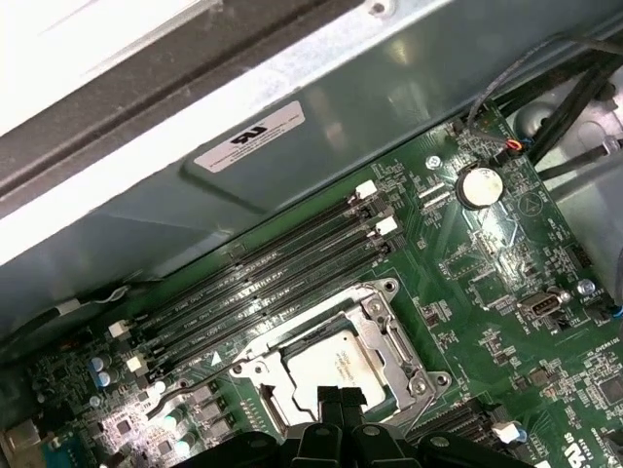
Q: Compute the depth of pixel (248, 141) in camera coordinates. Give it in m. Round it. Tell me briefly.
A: 0.10 meters, roughly.
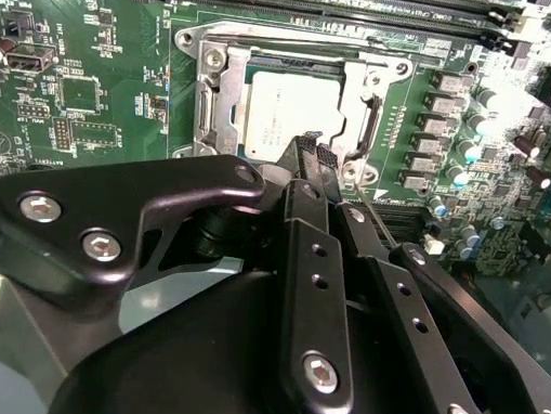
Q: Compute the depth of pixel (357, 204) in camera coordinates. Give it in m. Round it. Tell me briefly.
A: 0.23 meters, roughly.
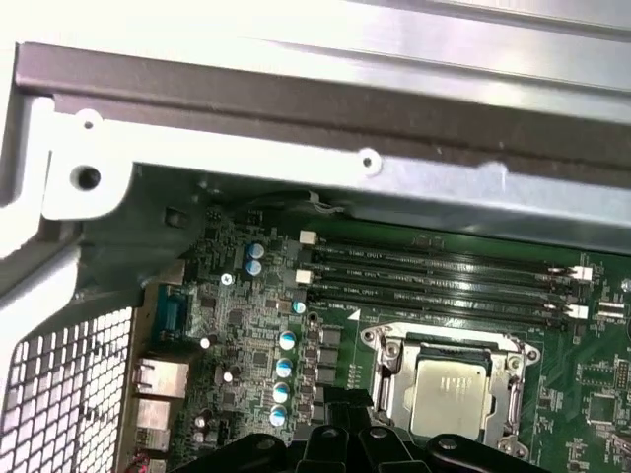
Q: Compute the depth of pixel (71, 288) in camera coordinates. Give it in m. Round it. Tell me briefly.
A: 0.09 meters, roughly.
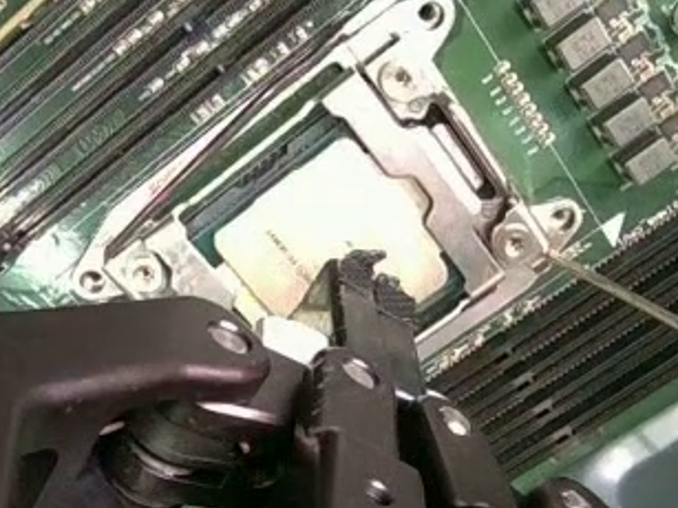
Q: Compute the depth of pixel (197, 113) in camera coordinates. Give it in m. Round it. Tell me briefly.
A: 0.19 meters, roughly.
